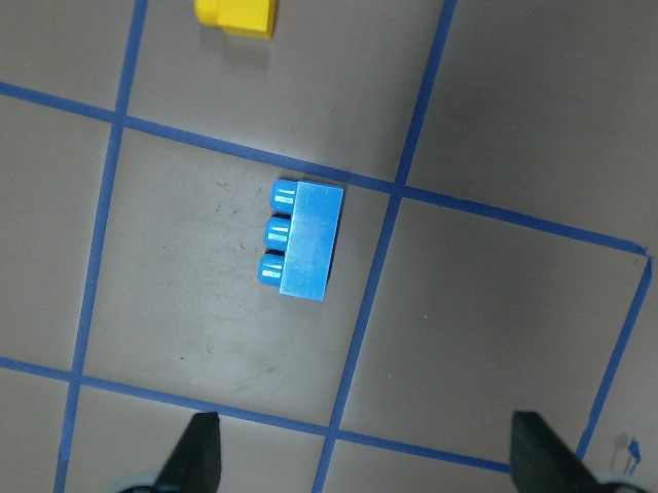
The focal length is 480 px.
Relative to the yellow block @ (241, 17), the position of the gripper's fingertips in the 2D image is lower.
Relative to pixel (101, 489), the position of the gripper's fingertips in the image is higher.
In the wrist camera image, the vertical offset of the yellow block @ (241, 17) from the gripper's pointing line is 21 cm up.
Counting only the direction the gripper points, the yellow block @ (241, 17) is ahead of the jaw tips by 23 cm.
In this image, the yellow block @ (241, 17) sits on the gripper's left.
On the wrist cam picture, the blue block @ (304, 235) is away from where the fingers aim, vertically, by 4 cm up.
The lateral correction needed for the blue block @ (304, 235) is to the left.
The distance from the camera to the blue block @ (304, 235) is 39 cm.
